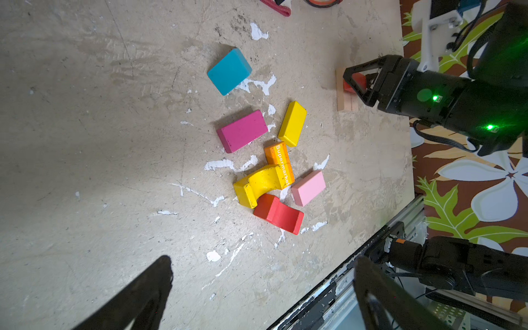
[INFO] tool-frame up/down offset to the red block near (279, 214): Down: 3.3 in
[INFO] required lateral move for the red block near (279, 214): Right
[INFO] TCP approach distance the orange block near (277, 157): 6.6 in
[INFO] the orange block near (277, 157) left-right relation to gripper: Right
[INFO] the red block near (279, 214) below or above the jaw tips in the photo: Above
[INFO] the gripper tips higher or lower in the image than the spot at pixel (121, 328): Higher
